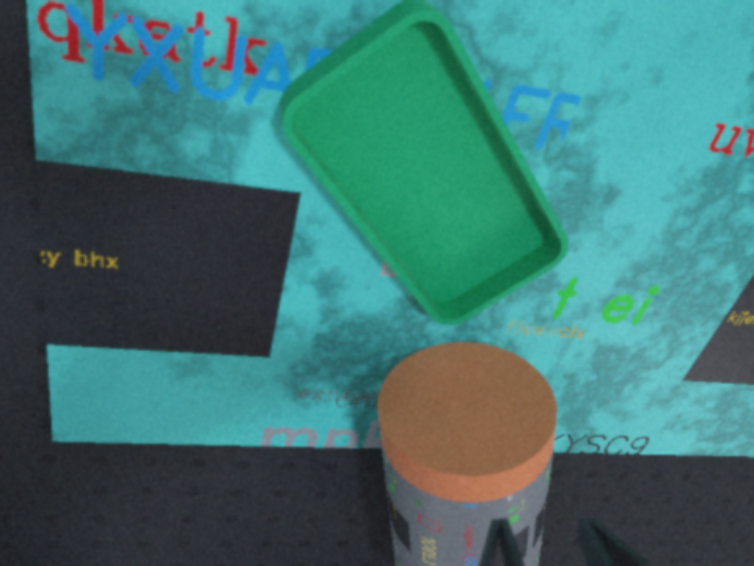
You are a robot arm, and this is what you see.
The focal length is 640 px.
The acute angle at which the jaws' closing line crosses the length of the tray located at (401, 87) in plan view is 57 deg.
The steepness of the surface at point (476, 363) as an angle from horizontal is 90 deg.
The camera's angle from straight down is 38 deg.
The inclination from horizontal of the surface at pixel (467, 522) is 16 deg.
